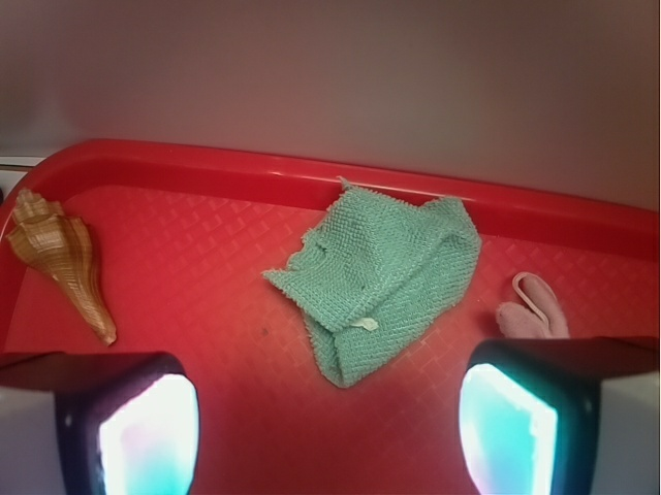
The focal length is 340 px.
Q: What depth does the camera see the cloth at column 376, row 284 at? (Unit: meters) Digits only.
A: 0.140
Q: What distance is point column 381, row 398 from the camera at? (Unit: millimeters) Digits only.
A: 146
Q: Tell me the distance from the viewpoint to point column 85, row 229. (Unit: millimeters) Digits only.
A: 161
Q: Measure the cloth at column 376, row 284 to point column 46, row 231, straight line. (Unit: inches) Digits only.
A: 5.9
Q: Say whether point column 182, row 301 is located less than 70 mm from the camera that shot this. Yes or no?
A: No
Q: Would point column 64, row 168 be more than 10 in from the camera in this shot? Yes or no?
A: No
